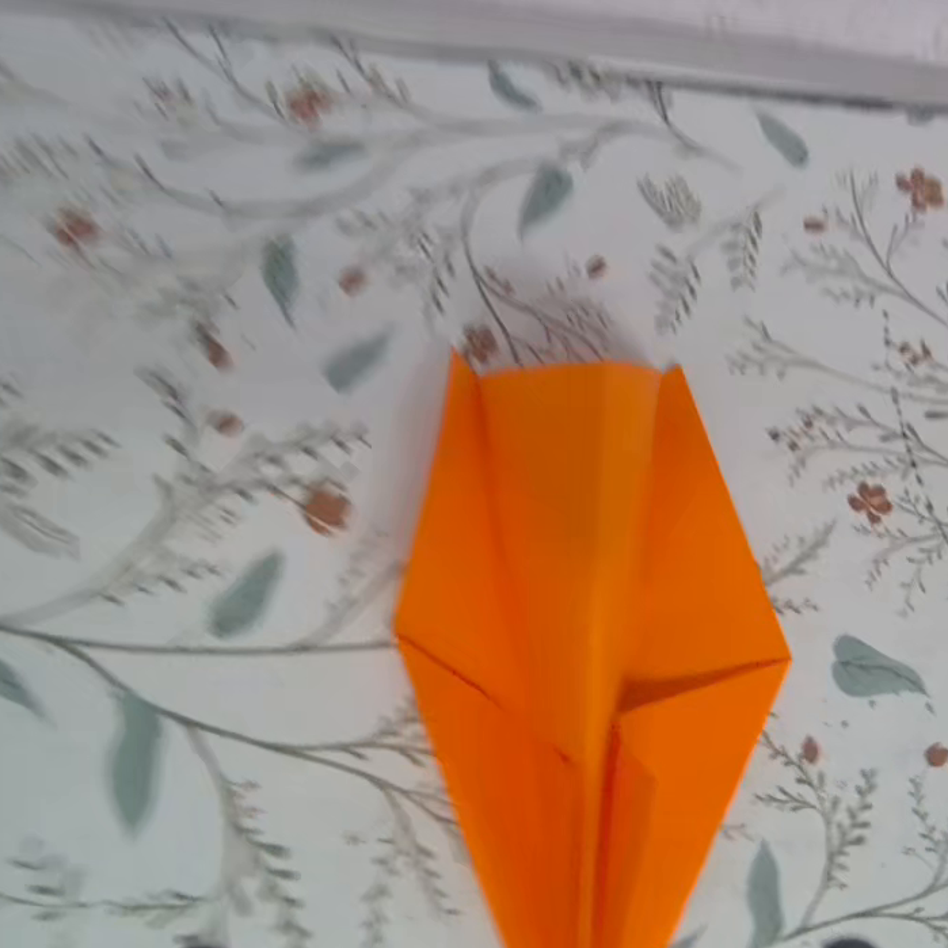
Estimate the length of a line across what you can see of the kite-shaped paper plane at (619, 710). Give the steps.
Physical span ≈ 11.0 cm
Edges: (443, 773), (787, 651)
Span in pixels = √((787 − 443)² + (773 − 651)²) = 365 px
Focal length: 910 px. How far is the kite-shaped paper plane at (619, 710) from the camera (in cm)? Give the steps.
Depth = focal length × physical span ÷ span in pixels = 910 × 11.0 ÷ 365 = 27.4 cm
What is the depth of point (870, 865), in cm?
27.8
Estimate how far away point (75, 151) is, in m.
0.323
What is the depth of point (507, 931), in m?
0.246
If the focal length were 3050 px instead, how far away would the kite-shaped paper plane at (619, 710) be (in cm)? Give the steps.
Depth = focal length × physical span ÷ span in pixels = 3050 × 11.0 ÷ 365 = 91.9 cm
